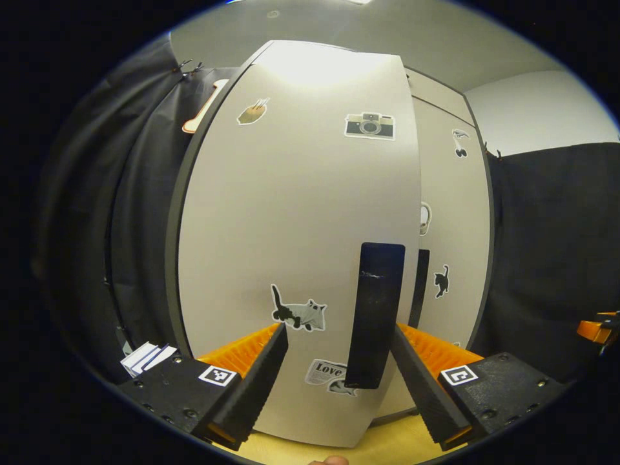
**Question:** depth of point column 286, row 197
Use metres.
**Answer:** 0.182 metres

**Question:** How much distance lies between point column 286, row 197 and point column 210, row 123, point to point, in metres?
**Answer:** 0.174 metres

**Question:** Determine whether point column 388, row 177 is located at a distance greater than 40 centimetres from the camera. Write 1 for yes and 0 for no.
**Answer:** 0

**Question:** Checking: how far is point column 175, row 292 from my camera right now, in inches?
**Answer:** 7.7 inches

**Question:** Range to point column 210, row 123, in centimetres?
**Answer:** 21.5 centimetres

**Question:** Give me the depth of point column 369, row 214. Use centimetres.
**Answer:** 16.6 centimetres

